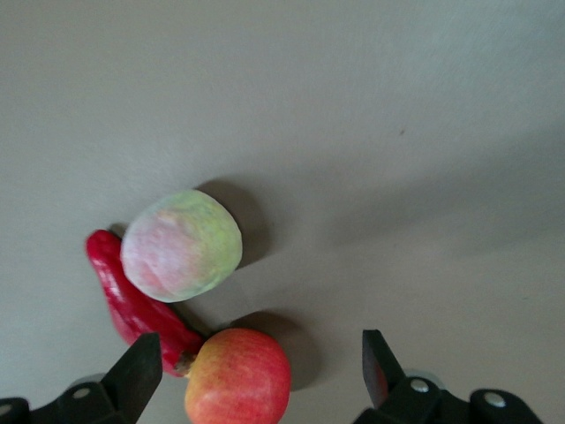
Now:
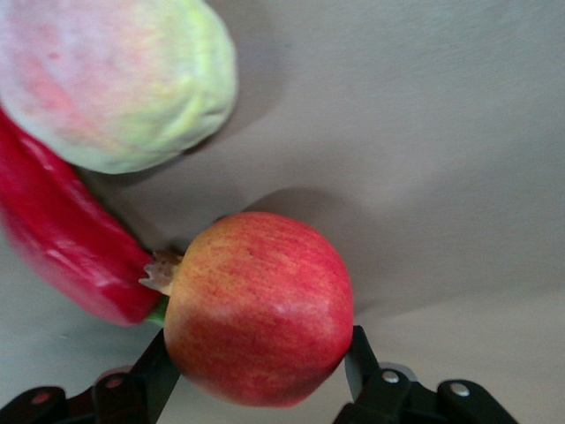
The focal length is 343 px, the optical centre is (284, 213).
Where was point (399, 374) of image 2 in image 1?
on the gripper
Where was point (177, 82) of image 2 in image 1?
[209, 274]
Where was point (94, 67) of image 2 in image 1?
[172, 271]
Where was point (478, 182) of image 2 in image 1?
[388, 307]
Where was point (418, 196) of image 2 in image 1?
[352, 312]
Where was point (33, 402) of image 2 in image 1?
on the gripper
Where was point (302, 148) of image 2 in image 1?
[282, 280]
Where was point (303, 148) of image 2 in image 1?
[282, 280]
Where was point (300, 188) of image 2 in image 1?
[281, 302]
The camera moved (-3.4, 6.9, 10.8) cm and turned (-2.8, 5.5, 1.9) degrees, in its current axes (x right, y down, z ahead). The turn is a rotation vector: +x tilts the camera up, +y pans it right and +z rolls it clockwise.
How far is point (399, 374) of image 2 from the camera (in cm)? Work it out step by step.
In image 1: it moves with the camera, so can't triangulate
Depth ≈ 11.0 cm
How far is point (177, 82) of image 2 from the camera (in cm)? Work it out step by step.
In image 1: (209, 274)
Lens distortion: small
With the camera's turn undone = (209, 274) rotated by (2.8, -5.5, -1.9) degrees = (176, 261)
Shift in y = 261 − 82 = 179 px
Pixels from centre = 261 − 213 = 48 px
Depth = (focal length × move down − pixels from centre × move ahead) / shift = (343 × 6.9 − 48 × 10.8) / 179 = (2366.7 − 518.4) / 179 = 1848.3 / 179 = 10.3 cm
